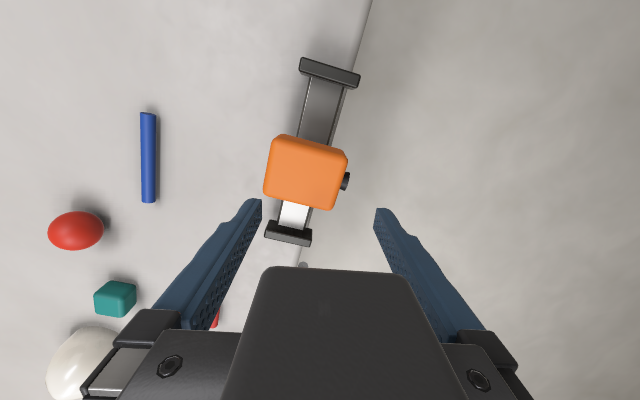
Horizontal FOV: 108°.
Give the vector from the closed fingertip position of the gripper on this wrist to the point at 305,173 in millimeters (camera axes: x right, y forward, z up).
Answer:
(-15, 81, 38)

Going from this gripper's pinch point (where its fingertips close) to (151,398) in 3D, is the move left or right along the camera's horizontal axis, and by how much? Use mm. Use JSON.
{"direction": "left", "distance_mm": 31}

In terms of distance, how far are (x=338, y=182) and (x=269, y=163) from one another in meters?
0.077

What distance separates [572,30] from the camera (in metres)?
0.942

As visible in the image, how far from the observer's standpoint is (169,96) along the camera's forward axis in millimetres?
311

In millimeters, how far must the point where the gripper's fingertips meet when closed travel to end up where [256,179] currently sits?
215

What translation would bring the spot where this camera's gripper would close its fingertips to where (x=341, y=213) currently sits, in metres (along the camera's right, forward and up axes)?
(0.116, 1.074, -0.062)

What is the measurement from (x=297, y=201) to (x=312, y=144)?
66mm

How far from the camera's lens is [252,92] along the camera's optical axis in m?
0.310

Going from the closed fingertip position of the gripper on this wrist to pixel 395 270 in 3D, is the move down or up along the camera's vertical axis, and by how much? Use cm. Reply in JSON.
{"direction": "down", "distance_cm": 2.7}

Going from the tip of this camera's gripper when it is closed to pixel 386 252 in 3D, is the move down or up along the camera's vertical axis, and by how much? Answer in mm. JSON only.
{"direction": "down", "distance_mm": 21}

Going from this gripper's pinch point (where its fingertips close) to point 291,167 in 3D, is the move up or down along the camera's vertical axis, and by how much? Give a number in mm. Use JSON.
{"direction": "up", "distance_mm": 44}

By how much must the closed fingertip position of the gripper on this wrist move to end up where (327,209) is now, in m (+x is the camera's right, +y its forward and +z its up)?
(0.009, 0.099, -0.001)

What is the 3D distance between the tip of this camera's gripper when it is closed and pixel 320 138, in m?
0.163

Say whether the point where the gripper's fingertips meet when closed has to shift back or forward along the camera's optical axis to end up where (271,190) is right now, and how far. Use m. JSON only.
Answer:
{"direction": "forward", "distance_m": 0.088}

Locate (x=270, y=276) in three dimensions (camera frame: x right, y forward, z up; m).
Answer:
(-0.010, 0.046, -0.015)

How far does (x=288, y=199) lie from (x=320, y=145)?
72 millimetres

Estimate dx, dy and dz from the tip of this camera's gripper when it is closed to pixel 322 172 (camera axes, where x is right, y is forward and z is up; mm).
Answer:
(4, 81, 39)

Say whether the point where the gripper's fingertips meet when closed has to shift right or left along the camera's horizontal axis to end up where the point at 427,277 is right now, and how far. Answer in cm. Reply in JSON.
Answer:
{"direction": "right", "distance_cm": 4.6}

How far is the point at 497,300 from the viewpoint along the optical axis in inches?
58.40
